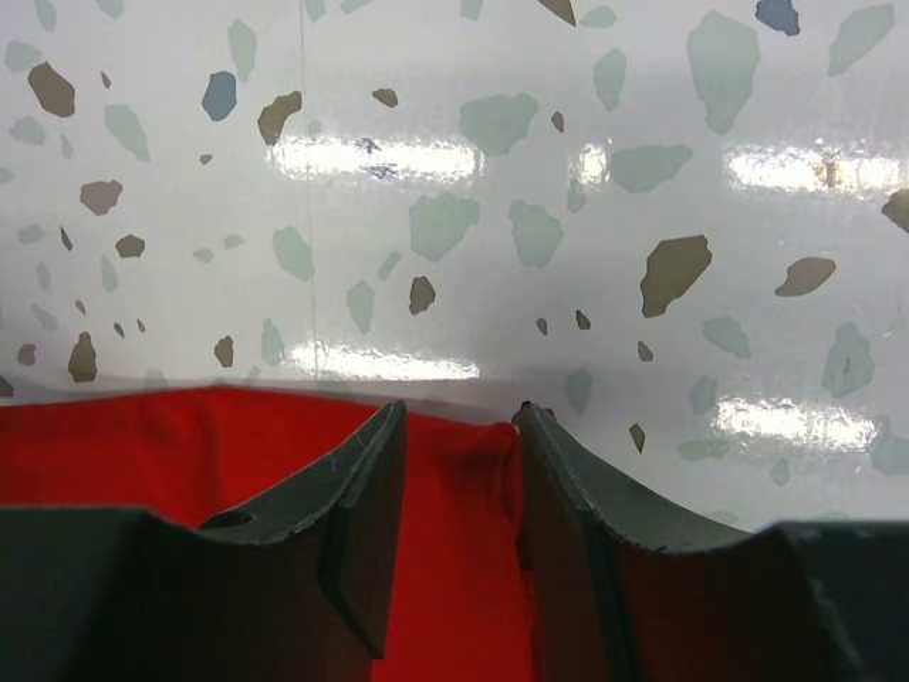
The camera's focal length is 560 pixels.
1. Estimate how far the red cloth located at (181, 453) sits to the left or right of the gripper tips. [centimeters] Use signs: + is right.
-10.3
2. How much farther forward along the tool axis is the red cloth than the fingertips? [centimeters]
1.9
